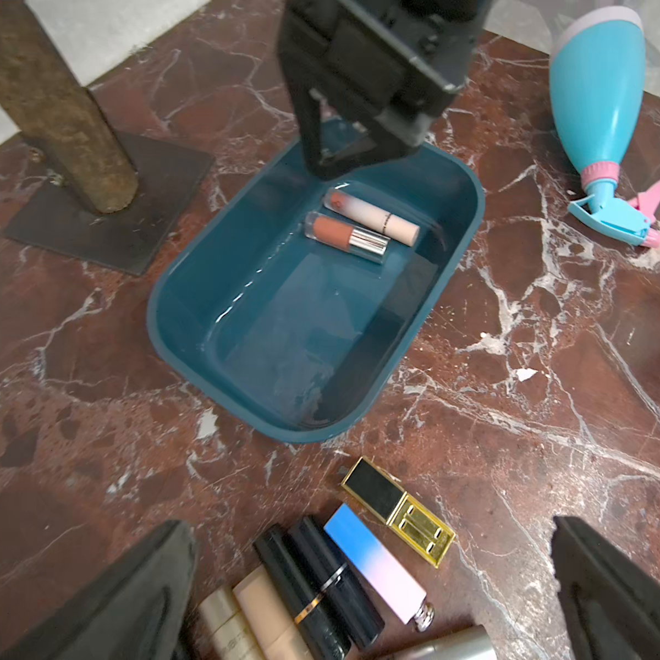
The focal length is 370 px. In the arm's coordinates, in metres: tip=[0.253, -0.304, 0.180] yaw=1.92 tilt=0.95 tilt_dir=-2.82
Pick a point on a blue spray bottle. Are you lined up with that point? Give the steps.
Blue spray bottle: at (597, 70)
Where the gripper would land if it went straight down: (362, 534)
Error right in the image: about 0.220 m
Error up in the image: about 0.362 m
Image right, in the arm's axes = (cos(yaw), sin(yaw)) = (cos(1.92), sin(1.92)) = (-0.342, 0.940)
Image up, in the arm's axes = (-sin(yaw), cos(yaw)) = (-0.940, -0.342)
Move = error right * image right + error up * image up = 0.220 * (-0.342, 0.940) + 0.362 * (-0.940, -0.342) = (-0.416, 0.083) m
Goal = tip + move = (0.253, -0.304) + (-0.416, 0.083) = (-0.163, -0.221) m
Distance to move = sqrt((-0.416)^2 + 0.083^2) = 0.424 m
Lined up (within 0.02 m)? 0.424 >= 0.02, so no
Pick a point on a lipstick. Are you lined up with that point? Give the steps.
Lipstick: at (322, 631)
Where the gripper would land if it went straight down: (362, 534)
Error right in the image: about -0.023 m
Error up in the image: about -0.047 m
Image right, in the arm's axes = (cos(yaw), sin(yaw)) = (cos(1.92), sin(1.92)) = (-0.342, 0.940)
Image up, in the arm's axes = (-sin(yaw), cos(yaw)) = (-0.940, -0.342)
Move = error right * image right + error up * image up = -0.023 * (-0.342, 0.940) + (-0.047) * (-0.940, -0.342) = (0.052, -0.006) m
Goal = tip + move = (0.253, -0.304) + (0.052, -0.006) = (0.305, -0.310) m
Distance to move = sqrt(0.052^2 + (-0.006)^2) = 0.052 m
Lined up (within 0.02 m)? 0.052 >= 0.02, so no
